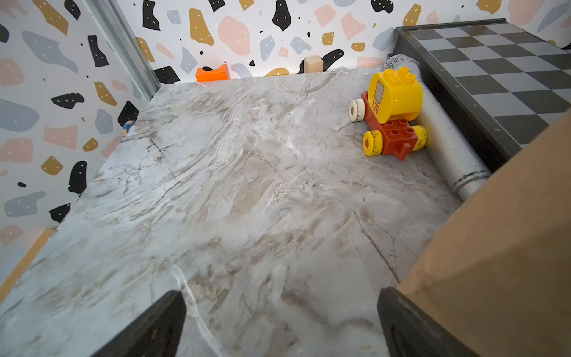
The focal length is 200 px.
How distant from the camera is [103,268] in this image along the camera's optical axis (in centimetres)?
18.5

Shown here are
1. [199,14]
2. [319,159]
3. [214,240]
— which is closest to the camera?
[214,240]

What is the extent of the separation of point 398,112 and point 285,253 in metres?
0.17

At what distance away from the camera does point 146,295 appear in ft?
0.55

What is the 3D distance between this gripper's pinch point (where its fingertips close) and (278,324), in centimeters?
7.0

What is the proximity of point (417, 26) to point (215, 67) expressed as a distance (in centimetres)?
38.3

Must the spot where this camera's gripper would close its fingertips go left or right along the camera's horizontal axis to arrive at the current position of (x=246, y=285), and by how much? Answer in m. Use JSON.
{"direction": "left", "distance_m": 0.029}

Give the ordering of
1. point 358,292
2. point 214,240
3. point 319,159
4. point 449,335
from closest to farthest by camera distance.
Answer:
point 449,335, point 358,292, point 214,240, point 319,159

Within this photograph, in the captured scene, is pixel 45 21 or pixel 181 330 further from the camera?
pixel 45 21

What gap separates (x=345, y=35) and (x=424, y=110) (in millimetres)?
235

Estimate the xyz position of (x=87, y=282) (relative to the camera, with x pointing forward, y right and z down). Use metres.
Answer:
(0.179, -0.175, 0.081)

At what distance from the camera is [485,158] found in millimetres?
185

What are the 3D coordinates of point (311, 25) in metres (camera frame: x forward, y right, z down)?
(0.359, 0.053, -0.269)

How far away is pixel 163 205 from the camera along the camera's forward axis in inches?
8.76

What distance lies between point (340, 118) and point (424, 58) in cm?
14.1

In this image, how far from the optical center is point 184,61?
1.313 feet

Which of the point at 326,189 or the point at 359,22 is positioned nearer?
the point at 326,189

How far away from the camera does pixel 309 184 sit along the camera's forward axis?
22.1 cm

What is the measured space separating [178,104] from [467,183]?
0.41 metres

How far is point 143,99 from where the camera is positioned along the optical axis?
0.41 meters

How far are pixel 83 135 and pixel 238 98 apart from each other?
244 mm

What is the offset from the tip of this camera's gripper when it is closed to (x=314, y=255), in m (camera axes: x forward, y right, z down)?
(0.079, 0.028, 0.007)

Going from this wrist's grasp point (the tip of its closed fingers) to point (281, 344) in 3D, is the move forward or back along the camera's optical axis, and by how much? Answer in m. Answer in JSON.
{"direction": "forward", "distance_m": 0.045}

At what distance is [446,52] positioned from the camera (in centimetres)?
28.9

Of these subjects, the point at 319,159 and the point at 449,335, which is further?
the point at 319,159

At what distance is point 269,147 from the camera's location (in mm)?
262

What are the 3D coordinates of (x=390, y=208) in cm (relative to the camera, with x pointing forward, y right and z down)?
(19.4, 10.5, 2.1)
